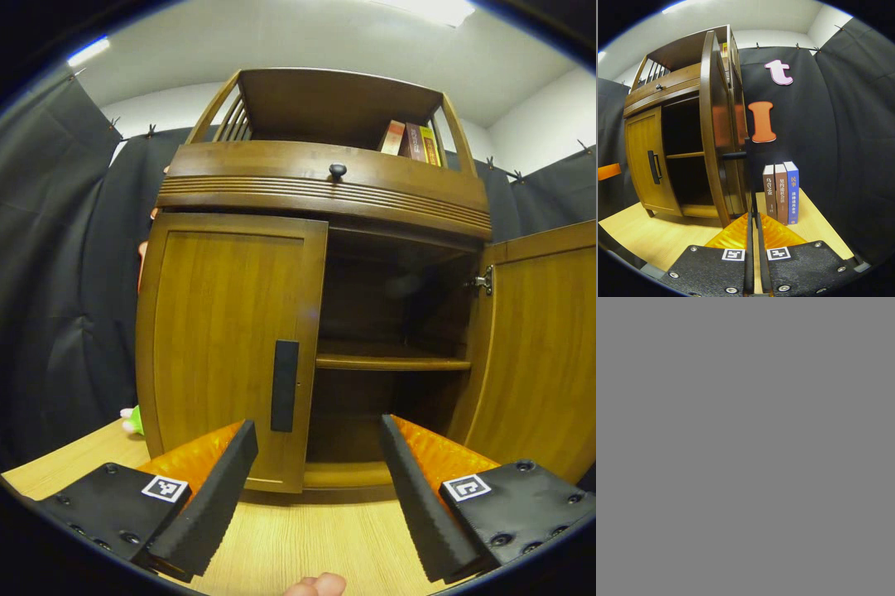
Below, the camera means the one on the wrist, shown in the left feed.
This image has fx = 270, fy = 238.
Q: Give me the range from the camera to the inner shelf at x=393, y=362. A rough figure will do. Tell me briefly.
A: That's 359 mm.
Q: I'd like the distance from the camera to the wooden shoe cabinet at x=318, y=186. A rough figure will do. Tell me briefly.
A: Roughly 361 mm.
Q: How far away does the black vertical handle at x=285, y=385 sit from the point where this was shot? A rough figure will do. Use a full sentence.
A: The camera is 317 mm from the black vertical handle at x=285, y=385.
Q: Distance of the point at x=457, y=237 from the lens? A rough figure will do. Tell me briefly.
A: Approximately 362 mm.
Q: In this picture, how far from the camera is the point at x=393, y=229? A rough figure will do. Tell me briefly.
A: 369 mm, roughly.
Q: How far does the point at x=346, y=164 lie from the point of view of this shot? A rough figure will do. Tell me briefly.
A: Its depth is about 366 mm.
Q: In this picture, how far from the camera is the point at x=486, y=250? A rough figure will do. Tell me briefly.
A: Close to 340 mm.
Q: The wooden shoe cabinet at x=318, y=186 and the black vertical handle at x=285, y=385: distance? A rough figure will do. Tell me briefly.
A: My estimate is 319 mm.
